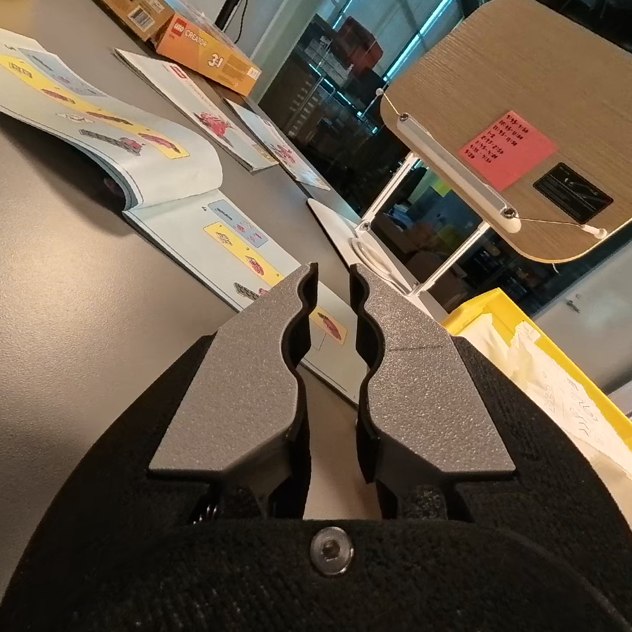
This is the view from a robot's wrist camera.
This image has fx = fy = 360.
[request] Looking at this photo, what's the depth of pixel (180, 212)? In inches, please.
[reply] 10.6 in
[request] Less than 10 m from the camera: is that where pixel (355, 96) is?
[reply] Yes
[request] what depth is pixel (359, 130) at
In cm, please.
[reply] 433.1 cm
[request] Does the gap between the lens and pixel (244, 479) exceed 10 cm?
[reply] No
